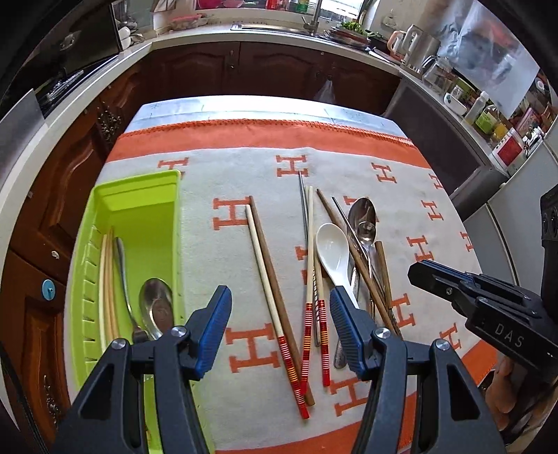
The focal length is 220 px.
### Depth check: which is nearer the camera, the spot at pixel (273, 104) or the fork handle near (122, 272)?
fork handle near (122, 272)

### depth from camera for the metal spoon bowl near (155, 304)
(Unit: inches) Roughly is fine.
7

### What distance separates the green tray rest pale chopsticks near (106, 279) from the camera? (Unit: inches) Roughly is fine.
7

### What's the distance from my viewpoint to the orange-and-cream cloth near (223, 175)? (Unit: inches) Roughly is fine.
11

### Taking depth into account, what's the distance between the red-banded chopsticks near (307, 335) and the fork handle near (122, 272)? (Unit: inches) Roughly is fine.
8

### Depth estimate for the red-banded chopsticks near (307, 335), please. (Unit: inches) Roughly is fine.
7

